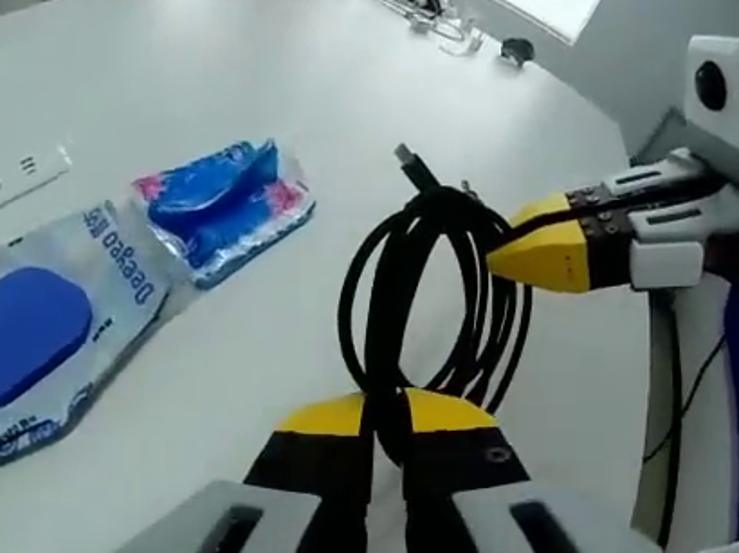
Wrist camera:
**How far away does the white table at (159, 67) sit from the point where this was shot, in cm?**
Approximately 37.5 cm.

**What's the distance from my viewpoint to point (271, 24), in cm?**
Approximately 57.0 cm.

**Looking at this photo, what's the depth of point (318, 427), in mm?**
Approximately 87 mm.

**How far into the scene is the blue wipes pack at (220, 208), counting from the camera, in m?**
Approximately 0.266 m.

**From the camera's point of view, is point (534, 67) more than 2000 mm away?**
No.

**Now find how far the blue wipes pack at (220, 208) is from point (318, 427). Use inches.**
Approximately 8.7 in.

